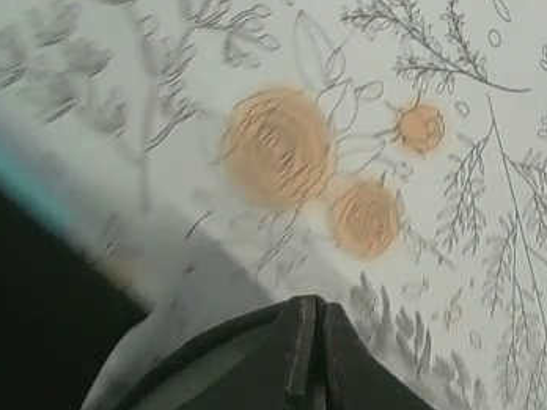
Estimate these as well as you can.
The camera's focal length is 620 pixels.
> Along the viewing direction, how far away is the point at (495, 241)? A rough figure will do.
24 centimetres.
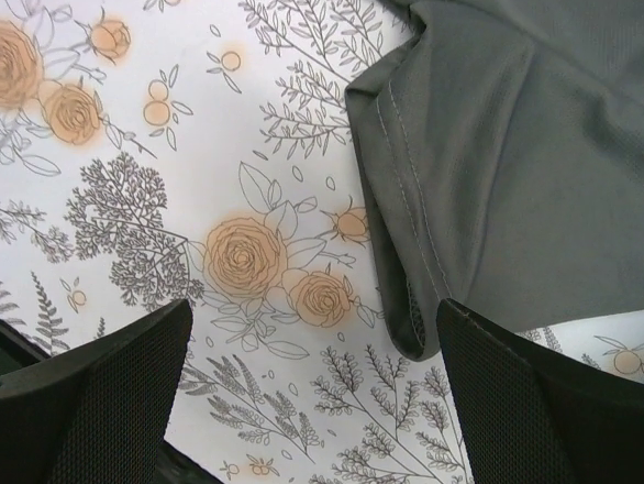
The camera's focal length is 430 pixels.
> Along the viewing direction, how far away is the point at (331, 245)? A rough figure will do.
20 centimetres.
